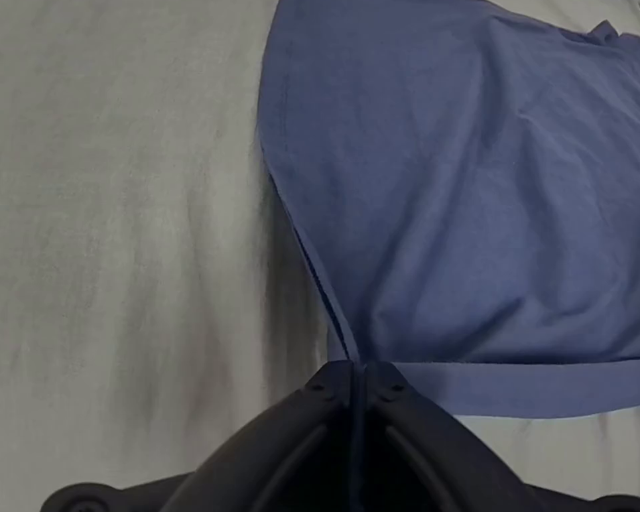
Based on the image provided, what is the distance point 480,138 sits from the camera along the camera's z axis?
249mm

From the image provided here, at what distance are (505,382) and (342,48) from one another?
272mm

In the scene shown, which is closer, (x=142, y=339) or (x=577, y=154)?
(x=142, y=339)

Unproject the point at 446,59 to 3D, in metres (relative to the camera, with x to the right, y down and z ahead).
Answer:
(0.112, -0.175, 0.296)

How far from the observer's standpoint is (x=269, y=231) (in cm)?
19.9

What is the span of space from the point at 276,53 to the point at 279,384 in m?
0.24

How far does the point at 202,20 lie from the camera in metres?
0.28

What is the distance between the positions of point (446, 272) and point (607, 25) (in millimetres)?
528

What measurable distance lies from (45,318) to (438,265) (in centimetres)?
20.8

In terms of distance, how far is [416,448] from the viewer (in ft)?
0.23

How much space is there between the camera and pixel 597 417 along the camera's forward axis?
162 millimetres

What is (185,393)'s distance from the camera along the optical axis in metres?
0.16

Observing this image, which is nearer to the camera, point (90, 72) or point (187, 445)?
point (187, 445)

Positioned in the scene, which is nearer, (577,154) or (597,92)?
(577,154)

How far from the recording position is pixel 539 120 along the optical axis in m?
0.27

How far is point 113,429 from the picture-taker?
144mm

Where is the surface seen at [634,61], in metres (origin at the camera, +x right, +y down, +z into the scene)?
(0.464, -0.277, 0.376)

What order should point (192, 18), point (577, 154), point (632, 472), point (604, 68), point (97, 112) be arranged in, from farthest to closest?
1. point (604, 68)
2. point (192, 18)
3. point (577, 154)
4. point (97, 112)
5. point (632, 472)

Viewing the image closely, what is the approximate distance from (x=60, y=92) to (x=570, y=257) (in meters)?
0.38

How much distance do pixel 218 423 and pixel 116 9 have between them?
370 mm

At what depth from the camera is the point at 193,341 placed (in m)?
0.17

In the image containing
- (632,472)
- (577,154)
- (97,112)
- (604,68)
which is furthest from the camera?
(604,68)

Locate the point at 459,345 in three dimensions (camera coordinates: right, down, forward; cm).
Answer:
(6.9, 4.7, 18.1)
